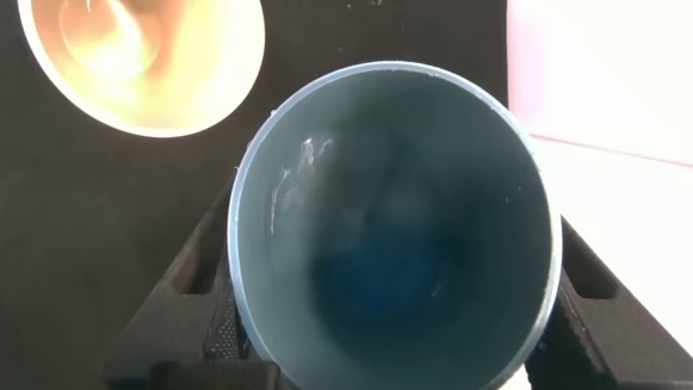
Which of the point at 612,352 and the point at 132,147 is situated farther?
the point at 132,147

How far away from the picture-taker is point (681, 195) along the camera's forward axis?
41.1cm

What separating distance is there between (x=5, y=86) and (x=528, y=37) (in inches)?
18.47

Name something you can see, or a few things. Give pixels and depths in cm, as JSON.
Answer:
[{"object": "cream cup", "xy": [138, 45], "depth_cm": 22.0}, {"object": "teal cup", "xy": [396, 231], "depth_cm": 12.5}]

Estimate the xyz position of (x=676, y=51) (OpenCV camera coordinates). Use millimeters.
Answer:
(316, -137, 362)

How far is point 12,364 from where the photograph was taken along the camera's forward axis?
0.746ft

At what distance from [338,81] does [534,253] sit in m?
0.06

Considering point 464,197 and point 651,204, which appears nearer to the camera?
point 464,197

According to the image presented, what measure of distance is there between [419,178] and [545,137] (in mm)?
439

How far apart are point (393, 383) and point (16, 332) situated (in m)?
0.25

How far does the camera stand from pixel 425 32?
1.165 ft

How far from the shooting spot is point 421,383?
86mm

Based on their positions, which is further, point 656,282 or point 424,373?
point 656,282

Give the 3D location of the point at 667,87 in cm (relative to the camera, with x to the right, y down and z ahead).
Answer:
(32.0, -10.7, 37.8)

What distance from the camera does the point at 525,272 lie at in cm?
8.5

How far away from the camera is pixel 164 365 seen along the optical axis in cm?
6.4

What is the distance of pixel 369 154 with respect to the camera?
4.45 inches

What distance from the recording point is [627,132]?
0.42 meters
